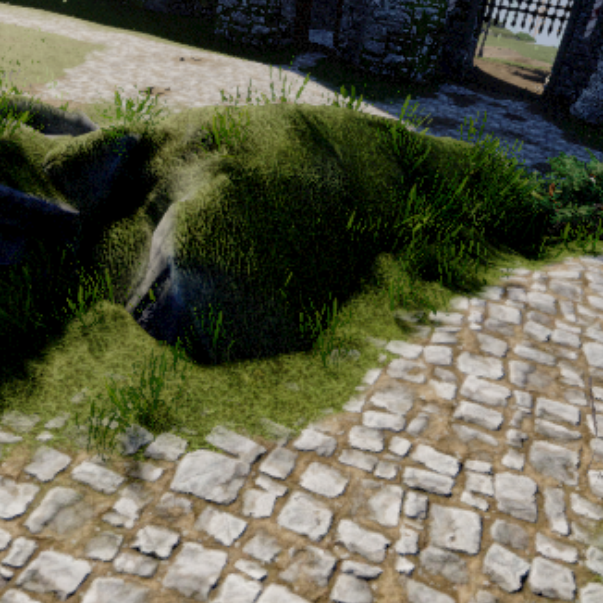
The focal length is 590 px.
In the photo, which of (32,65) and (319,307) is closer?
(319,307)

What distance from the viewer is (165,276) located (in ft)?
18.3

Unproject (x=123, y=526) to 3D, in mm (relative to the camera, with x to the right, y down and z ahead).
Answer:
(-1141, 1453, 3880)

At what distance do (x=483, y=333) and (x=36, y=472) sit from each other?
4035 millimetres

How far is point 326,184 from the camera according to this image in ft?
22.6

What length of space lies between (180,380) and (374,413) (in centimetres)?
167

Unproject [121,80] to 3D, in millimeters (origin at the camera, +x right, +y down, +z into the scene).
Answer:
(-6504, -8035, 22014)

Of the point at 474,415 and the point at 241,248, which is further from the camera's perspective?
the point at 241,248

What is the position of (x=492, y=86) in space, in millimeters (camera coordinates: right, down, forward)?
(10763, -12015, 32599)

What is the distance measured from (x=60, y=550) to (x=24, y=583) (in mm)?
253

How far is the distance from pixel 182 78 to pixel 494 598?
23.0m

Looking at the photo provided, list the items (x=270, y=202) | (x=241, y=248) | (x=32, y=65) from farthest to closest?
(x=32, y=65) > (x=270, y=202) > (x=241, y=248)

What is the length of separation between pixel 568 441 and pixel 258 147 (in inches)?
176

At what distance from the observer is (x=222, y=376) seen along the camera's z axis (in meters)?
5.17

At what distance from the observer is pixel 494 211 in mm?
7944

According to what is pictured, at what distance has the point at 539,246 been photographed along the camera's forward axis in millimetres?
8259

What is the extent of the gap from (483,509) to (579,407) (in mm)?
1548

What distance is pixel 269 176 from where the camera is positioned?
6.46m

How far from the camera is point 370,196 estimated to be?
7.29 m

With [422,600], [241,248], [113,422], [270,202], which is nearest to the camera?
[422,600]

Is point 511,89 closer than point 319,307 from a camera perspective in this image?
No

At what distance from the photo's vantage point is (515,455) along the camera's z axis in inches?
176

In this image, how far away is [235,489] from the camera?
4.16 metres
